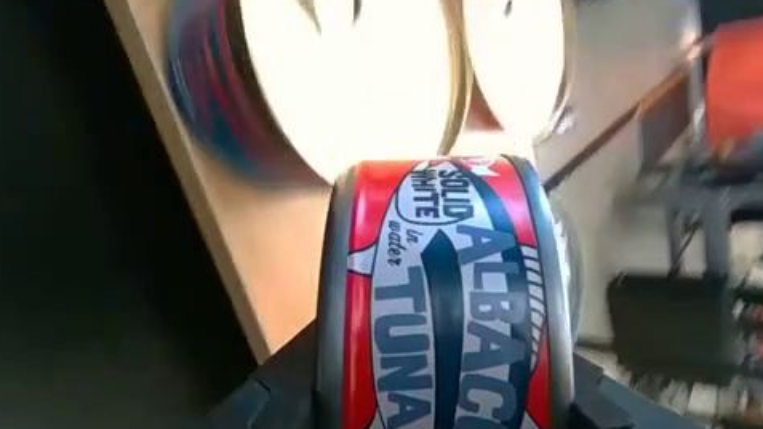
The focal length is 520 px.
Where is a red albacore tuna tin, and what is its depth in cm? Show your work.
Position in the image: (447, 352)
Opposite edges: (320, 344), (571, 344)
Size in the image = 571 - 320 = 251 px
Actual size ≈ 3.4 cm
Depth = focal length · actual size / size in the image = 520 · 3.4 / 251 = 7.0 cm
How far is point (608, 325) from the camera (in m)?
2.982
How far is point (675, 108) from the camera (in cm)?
376.6
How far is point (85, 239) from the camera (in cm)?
16.6
